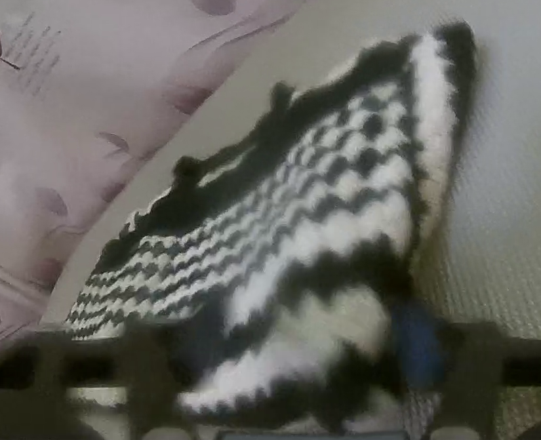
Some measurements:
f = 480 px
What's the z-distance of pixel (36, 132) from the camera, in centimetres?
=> Around 75.6 centimetres.
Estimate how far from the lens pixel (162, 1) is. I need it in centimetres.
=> Around 59.4 centimetres.
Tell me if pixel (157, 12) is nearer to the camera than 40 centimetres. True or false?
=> False.
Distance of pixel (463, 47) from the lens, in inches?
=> Around 8.1 inches.
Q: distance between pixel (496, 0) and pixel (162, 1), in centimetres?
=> Around 48.1 centimetres.
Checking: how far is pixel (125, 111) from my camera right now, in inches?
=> Around 27.6 inches.
